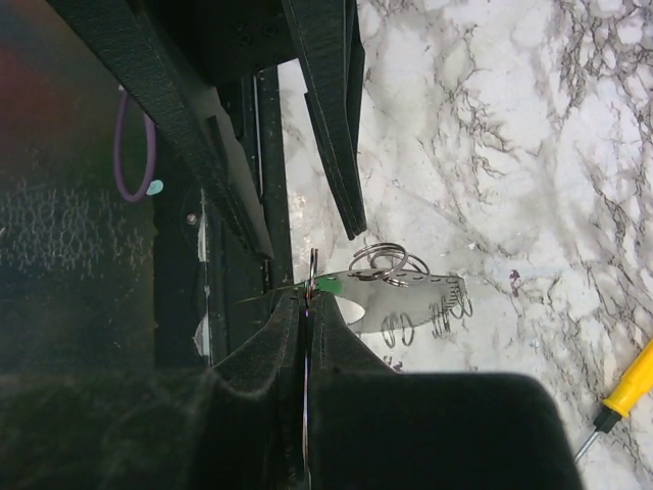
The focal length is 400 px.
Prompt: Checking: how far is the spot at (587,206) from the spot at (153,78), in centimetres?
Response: 38.3 centimetres

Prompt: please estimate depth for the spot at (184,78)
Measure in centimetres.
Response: 11.6 centimetres

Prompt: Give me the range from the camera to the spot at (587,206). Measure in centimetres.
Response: 36.4 centimetres

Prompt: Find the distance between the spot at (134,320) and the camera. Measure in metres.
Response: 0.429 metres

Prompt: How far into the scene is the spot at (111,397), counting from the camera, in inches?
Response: 1.3 inches

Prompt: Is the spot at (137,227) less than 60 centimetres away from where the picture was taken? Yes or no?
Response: Yes

